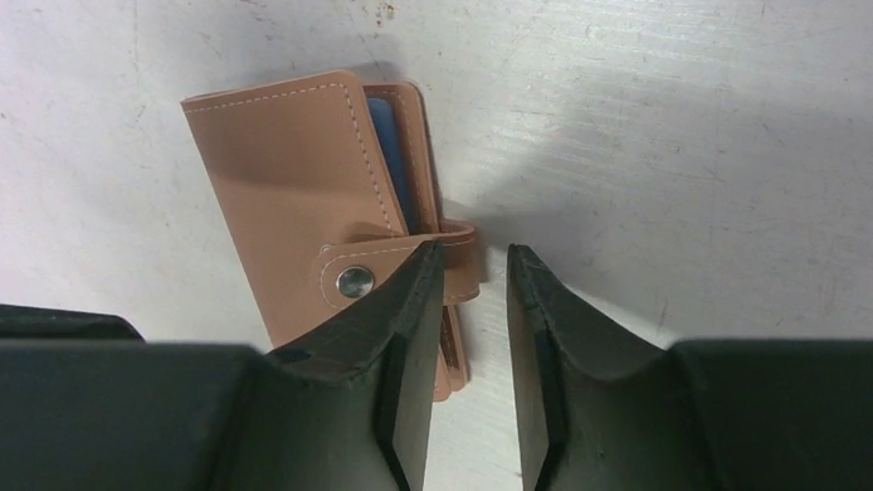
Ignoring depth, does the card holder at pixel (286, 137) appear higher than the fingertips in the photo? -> yes
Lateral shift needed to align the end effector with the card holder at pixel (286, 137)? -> left 5.3 centimeters
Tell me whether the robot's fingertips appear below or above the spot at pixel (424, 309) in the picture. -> above
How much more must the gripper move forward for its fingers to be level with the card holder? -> 2.8 centimeters
